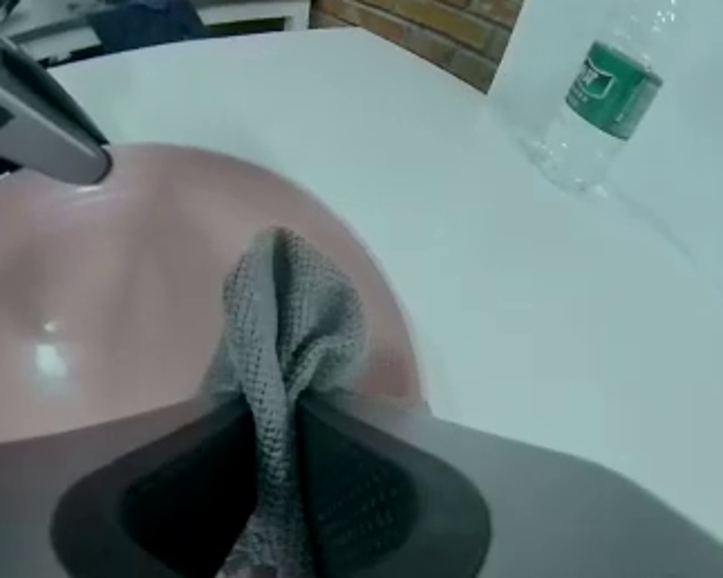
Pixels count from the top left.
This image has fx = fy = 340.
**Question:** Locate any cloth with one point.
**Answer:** (287, 301)

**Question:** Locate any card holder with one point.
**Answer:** no card holder in view

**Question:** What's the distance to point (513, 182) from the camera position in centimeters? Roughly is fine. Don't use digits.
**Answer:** twenty-seven centimetres

